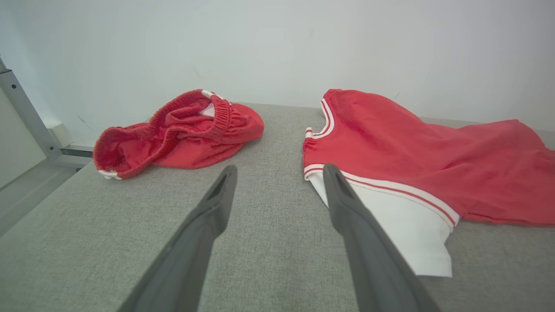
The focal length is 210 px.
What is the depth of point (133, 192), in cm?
24.1
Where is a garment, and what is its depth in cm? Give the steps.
Location: (201, 128)
Edge pixels: (163, 106), (189, 168)
Span in pixels = sqrt((189 - 163)^2 + (168 - 106)^2) = 67 px
Real span ≈ 8.2 cm
Distance = focal length * real span / span in pixels = 210 * 8.2 / 67 = 25.7 cm
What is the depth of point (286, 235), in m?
0.20
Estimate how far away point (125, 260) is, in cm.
18.1
